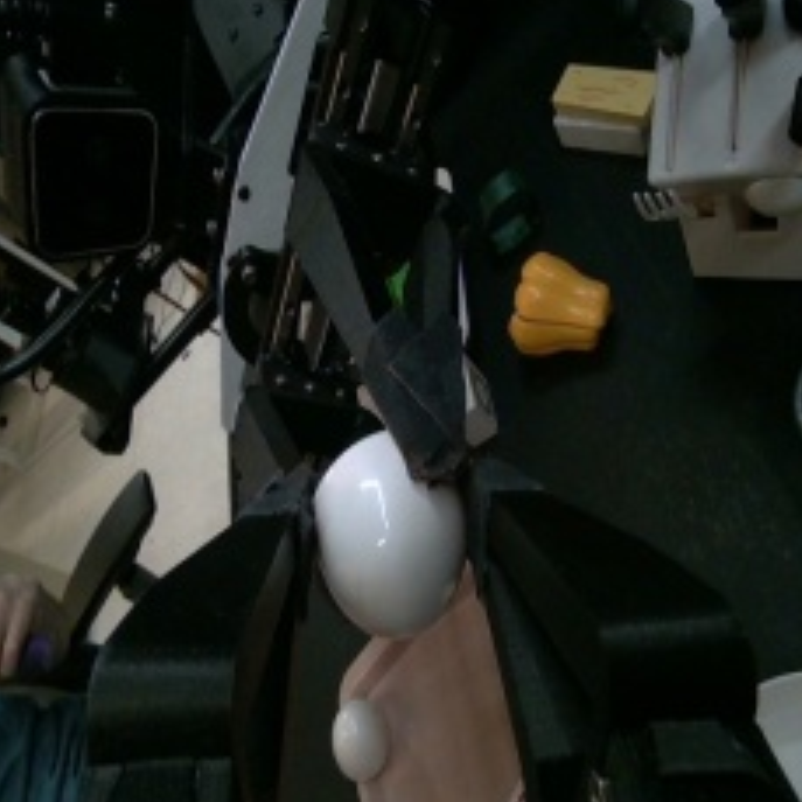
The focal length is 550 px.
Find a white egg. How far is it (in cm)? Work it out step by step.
Location: (358, 730)
Opposite edges: (334, 742), (386, 742)
Apparent span = 386 - 334 = 52 px
Actual span ≈ 3.6 cm
Depth = focal length · actual span / apparent span = 550 · 3.6 / 52 = 38.1 cm
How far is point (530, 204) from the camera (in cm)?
45.2
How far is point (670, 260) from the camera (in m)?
0.379
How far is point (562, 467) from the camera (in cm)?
38.1
